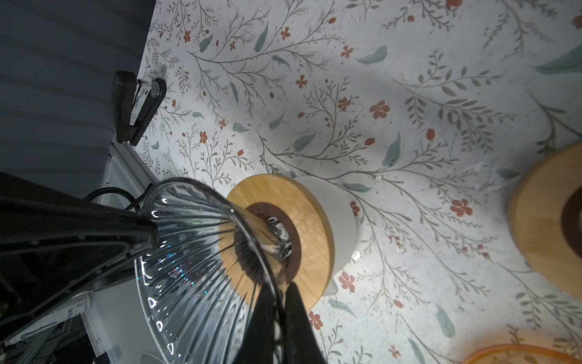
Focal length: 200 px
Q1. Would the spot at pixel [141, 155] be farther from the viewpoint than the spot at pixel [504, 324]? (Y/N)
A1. Y

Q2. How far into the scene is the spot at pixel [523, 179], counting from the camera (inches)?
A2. 6.0 in

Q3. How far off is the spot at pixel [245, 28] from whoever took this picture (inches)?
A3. 11.0 in

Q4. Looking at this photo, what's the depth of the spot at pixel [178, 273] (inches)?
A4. 5.5 in

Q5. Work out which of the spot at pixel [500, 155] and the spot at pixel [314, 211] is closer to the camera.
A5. the spot at pixel [314, 211]

